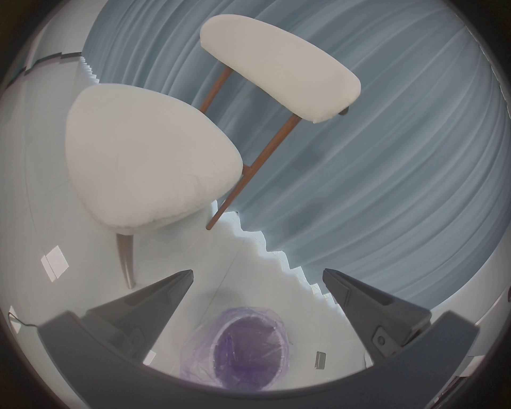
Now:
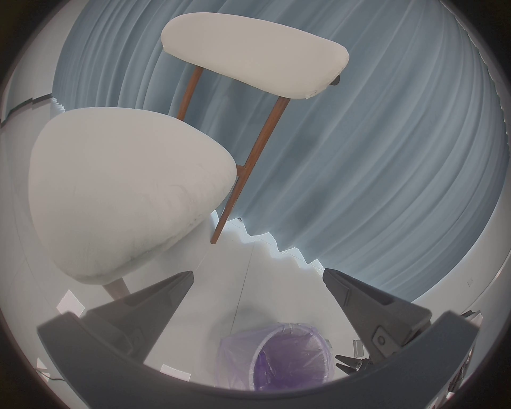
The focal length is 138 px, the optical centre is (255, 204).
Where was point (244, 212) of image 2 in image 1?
[242, 207]
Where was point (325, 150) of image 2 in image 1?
[328, 167]
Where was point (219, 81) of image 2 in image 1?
[245, 84]
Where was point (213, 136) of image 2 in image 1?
[228, 134]
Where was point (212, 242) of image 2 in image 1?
[207, 228]
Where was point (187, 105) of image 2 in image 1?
[211, 99]
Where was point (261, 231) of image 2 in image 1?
[254, 228]
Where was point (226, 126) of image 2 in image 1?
[243, 126]
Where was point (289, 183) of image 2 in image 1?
[288, 190]
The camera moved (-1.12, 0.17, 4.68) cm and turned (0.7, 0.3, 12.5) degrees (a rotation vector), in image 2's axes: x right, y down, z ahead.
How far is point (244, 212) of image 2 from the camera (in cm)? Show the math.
Match in image 1: (242, 207)
Lens distortion: small
With the camera's turn undone = (242, 207) rotated by (-0.7, -0.3, -12.5) degrees = (242, 212)
Shift in x = 242 - 244 = -2 px, too small to triangulate
Estimated depth: about 70.4 cm
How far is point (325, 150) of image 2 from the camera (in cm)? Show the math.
Match in image 1: (328, 167)
Lens distortion: too large to triangulate
Estimated depth: about 47.0 cm
